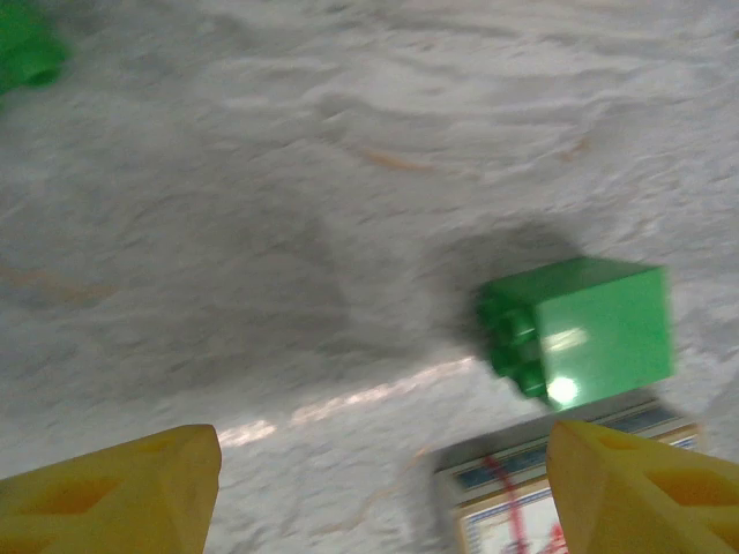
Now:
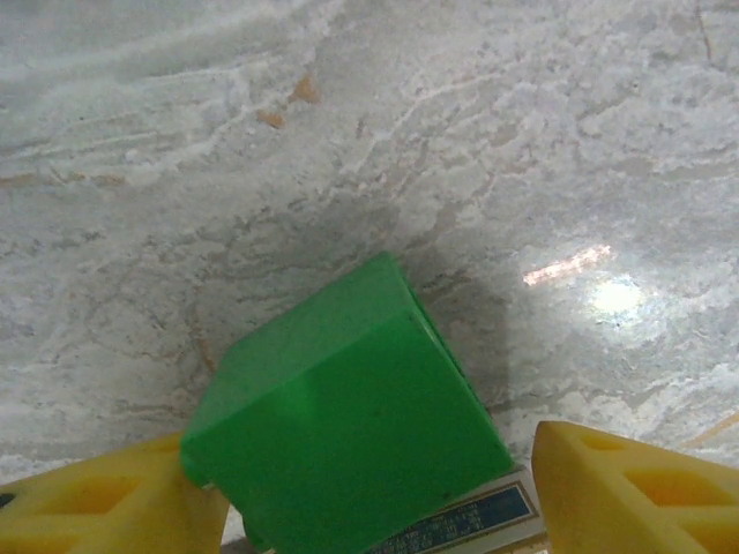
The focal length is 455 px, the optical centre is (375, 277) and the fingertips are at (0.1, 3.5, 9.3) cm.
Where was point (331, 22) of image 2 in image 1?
[603, 112]
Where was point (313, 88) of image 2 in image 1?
[588, 144]
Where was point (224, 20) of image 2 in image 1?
[553, 102]
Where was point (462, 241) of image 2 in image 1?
[646, 242]
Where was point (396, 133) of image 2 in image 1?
[623, 176]
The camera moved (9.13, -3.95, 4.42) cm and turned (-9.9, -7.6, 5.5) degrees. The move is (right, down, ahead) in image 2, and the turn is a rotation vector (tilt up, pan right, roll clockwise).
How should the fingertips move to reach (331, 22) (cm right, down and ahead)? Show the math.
Match in image 1: (603, 112)
Lens distortion: small
Corrected for the turn = (603, 112) rotated by (9.9, 7.6, -5.5) degrees = (686, -32)
Shift in x = 686 - 331 = 355 px
Pixels from centre = 686 - 375 = 311 px
Depth = (focal length * move right - pixels from centre * move ahead) / shift = (455 * 9.13 - 311 * 4.42) / 355 = (4154.15 - 1374.62) / 355 = 2779.53 / 355 = 7.8 cm
Right of the camera = (x - centre x) * depth / focal length = (331 - 375) * 7.8 / 455 = -0.8 cm
Down from the camera = (y - centre y) * depth / focal length = (22 - 277) * 7.8 / 455 = -4.4 cm
From the fingertips = (right, down, depth) - fingertips = (-0.8, -4.4, 7.8) - (0.1, 3.5, 9.3) = (-0.9, -7.9, -1.5) cm
Between the fingers? no
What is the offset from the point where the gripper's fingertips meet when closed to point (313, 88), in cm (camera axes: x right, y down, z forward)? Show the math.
Match in image 1: (588, 144)
Lens distortion: small
Corrected for the turn = (588, 144) rotated by (9.9, 7.6, -5.5) degrees = (667, 12)
Shift in x = 667 - 313 = 354 px
Pixels from centre = 667 - 375 = 292 px
Depth = (focal length * move right - pixels from centre * move ahead) / shift = (455 * 9.13 - 292 * 4.42) / 354 = (4154.15 - 1290.64) / 354 = 2863.51 / 354 = 8.1 cm
Right of the camera = (x - centre x) * depth / focal length = (313 - 375) * 8.1 / 455 = -1.1 cm
Down from the camera = (y - centre y) * depth / focal length = (88 - 277) * 8.1 / 455 = -3.4 cm
From the fingertips = (right, down, depth) - fingertips = (-1.1, -3.4, 8.1) - (0.1, 3.5, 9.3) = (-1.2, -6.9, -1.2) cm
Between the fingers? no
